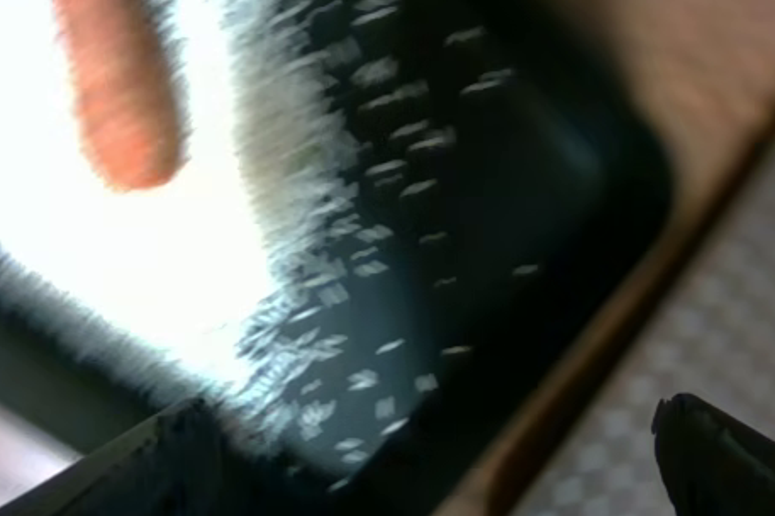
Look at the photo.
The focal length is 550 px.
Looking at the image, how far left or right of the fingertips is the black tray @ [551, 199] (centimeters)? Round it.

5 centimeters right

What's the horizontal offset of the carrot @ [126, 106] from the tool tip in this view (centimeters)? Round it.

8 centimeters left

If the gripper moves 4 centimeters in the direction it points, is it still short of the carrot @ [126, 106], or not? Answer yes or no.

Yes

The carrot @ [126, 106] relative to the end effector axis, up/down, as seen from the wrist camera (centimeters)? Round it.

4 centimeters up

